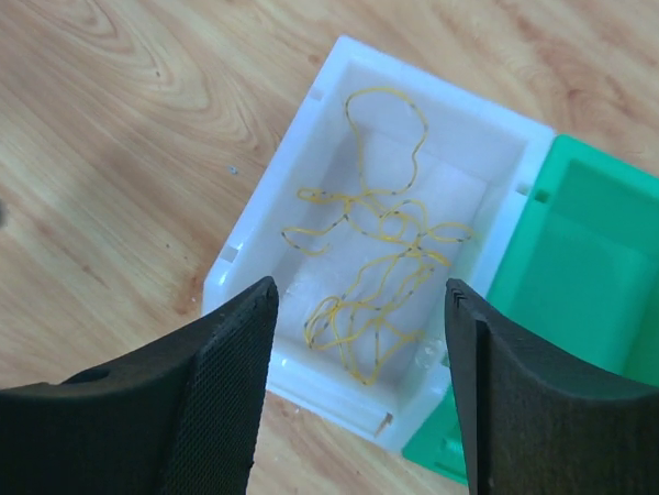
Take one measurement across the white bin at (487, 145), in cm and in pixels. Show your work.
Physical span ≈ 18.4 cm
Opposite edges: (293, 401), (450, 84)
Apparent span = √((450 - 293)² + (401 - 84)²) = 354 px
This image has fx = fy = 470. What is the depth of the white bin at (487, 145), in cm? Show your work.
Depth = focal length · physical span / apparent span = 470 · 18.4 / 354 = 24.4 cm
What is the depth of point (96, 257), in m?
0.293
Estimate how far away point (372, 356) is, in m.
0.286
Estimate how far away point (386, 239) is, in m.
0.300
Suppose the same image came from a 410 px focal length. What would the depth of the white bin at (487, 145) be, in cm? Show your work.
Depth = focal length · physical span / apparent span = 410 · 18.4 / 354 = 21.3 cm
